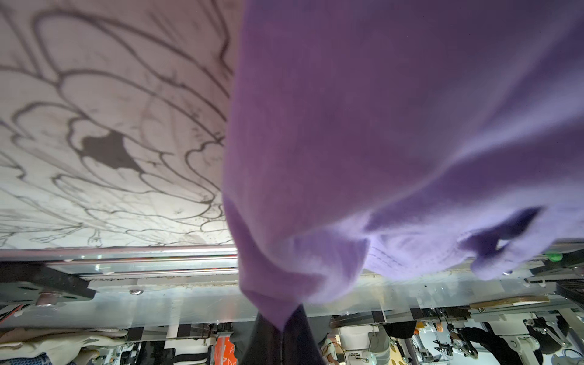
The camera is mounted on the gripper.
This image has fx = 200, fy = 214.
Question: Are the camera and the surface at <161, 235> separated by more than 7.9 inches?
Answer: No.

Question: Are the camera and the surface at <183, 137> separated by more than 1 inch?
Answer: Yes.

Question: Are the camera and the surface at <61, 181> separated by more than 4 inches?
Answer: No.

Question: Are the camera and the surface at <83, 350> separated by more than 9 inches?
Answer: Yes.

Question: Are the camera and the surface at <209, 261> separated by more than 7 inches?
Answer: No.

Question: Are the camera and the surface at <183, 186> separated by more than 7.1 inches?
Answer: No.

